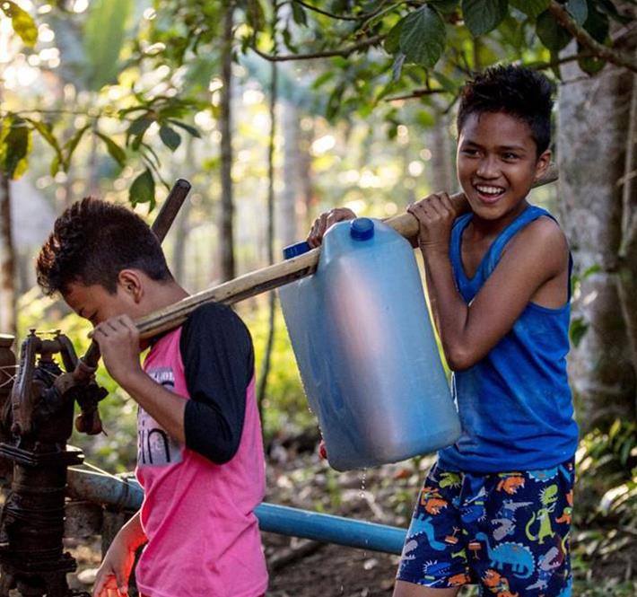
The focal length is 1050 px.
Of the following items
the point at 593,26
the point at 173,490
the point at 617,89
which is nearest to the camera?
the point at 173,490

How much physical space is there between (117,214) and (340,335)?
1.58 feet

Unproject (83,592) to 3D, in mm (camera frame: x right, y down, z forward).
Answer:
(-512, 640, 2287)

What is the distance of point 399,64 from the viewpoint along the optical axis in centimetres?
268

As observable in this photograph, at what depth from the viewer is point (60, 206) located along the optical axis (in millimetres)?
15953

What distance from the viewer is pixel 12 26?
3148 mm

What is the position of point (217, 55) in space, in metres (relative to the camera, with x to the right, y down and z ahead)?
(-0.71, -1.71, 7.38)

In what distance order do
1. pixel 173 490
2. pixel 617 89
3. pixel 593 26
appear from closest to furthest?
pixel 173 490 → pixel 593 26 → pixel 617 89

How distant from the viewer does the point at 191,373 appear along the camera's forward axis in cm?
184

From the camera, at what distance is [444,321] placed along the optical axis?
7.02 feet

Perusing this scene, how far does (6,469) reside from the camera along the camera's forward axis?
8.41 ft

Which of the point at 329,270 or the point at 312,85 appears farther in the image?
the point at 312,85

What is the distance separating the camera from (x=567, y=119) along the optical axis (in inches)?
179

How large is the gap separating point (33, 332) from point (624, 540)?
2610 millimetres

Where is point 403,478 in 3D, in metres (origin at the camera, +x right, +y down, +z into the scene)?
(0.43, 0.91, 5.28)

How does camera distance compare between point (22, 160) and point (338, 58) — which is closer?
point (22, 160)

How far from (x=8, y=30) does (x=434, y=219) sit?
10.7ft

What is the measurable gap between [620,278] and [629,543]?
38.9 inches

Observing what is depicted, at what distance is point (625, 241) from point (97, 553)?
8.09 ft

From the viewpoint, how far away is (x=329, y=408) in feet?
6.89

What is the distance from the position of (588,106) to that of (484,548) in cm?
272

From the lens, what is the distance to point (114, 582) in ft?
7.24

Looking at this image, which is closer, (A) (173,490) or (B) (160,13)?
(A) (173,490)
